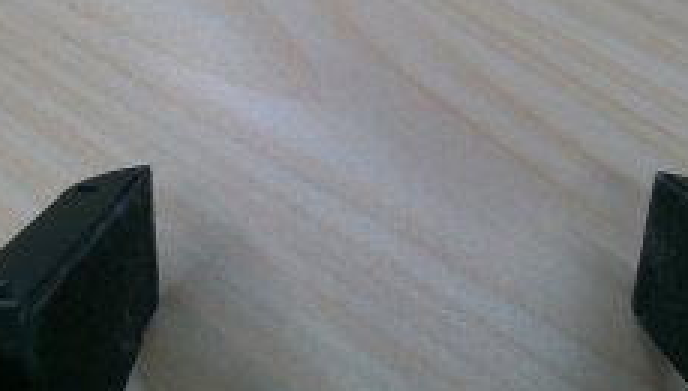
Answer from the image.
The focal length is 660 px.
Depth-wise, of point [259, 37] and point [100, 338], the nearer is point [100, 338].
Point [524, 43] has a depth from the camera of 13.0cm.
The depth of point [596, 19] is 13.3cm.
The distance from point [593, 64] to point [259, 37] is 6.6cm.
